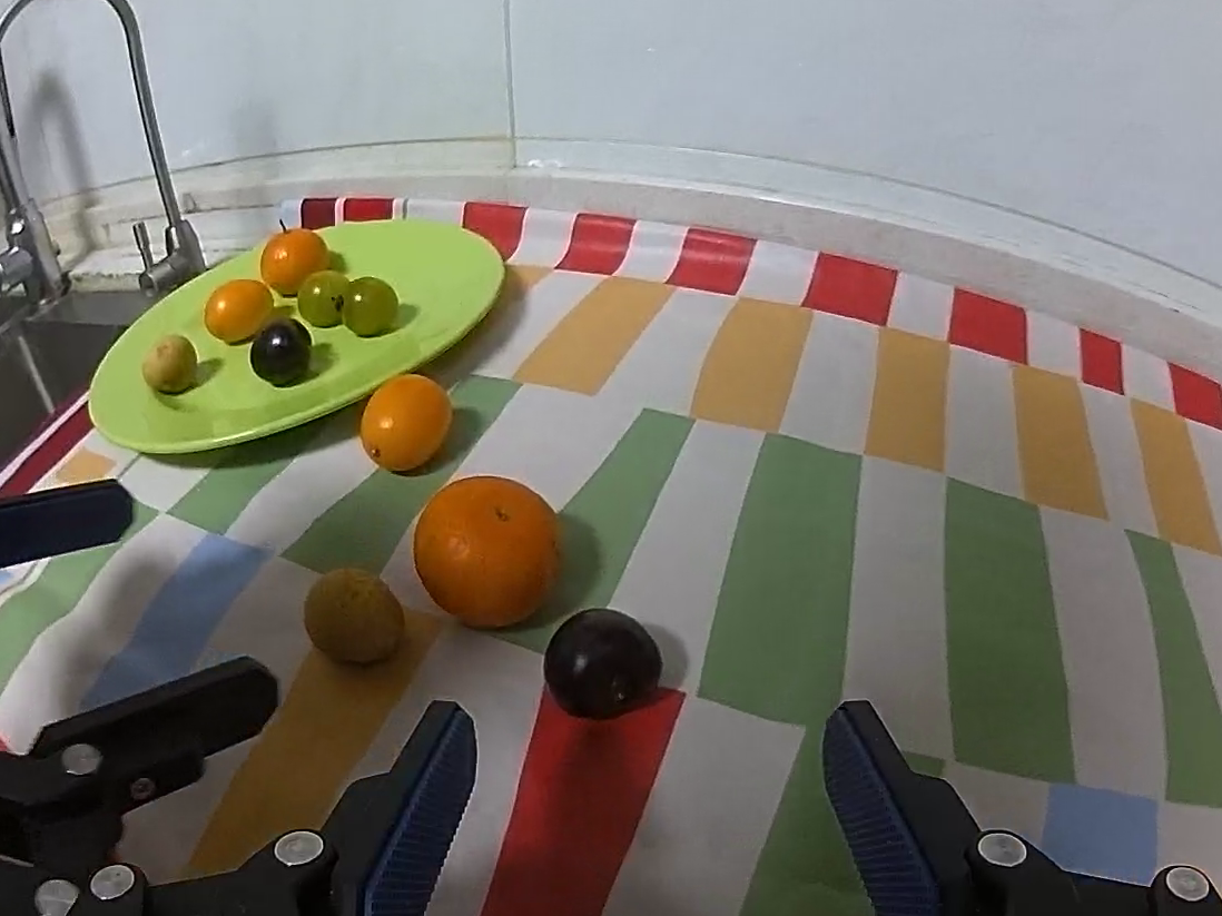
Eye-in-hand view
**From the camera's spot, on which side of the tan round fruit seen at <352, 617> should I tell someone to look for the dark plum seen at <602, 662>, left or right?
[A] left
[B] right**
B

**In a per-half count of items, which half's total, left or right, does the tan round fruit seen at <352, 617> add to?
[A] left
[B] right**
A

